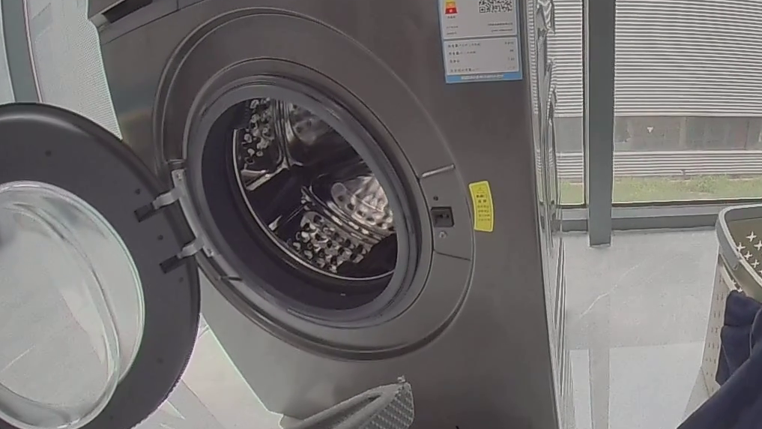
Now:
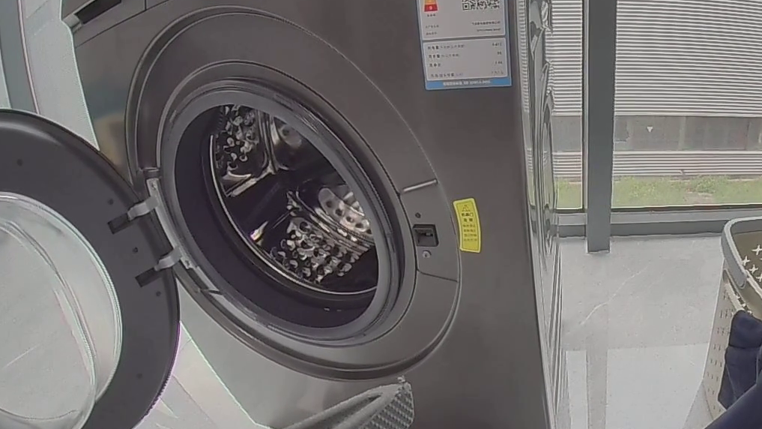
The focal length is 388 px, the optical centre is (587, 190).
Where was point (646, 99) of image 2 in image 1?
[646, 98]
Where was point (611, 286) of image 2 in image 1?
[612, 277]
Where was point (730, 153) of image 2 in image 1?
[727, 148]
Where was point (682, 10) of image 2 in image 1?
[679, 10]
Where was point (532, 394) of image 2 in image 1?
[539, 370]
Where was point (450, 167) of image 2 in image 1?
[467, 154]
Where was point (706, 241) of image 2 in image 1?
[704, 234]
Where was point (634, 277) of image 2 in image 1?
[634, 269]
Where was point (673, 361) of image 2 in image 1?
[673, 347]
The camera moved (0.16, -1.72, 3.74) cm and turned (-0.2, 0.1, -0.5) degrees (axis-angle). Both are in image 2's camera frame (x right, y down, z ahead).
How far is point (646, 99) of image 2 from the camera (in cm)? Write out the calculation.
In image 1: (646, 98)
Lens distortion: small
With the camera's turn undone = (646, 98) rotated by (0.2, -0.1, 0.5) degrees = (646, 97)
Disparity in y = 97 − 99 = -2 px, too small to triangulate
Depth by eye ≈ 110.3 cm
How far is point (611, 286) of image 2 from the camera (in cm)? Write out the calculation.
In image 1: (612, 277)
Lens distortion: small
With the camera's turn undone = (612, 277) rotated by (0.2, -0.1, 0.5) degrees = (611, 276)
Disparity in y = 276 − 286 = -10 px
Pixels from centre = 276 − 190 = 86 px
Depth = (focal length × move down − pixels from centre × move ahead) / disparity = (388 × (-1.72) − 86 × 3.74) / (-10) = (-667.36 − 321.64) / (-10) = -989 / (-10) = 98.9 cm
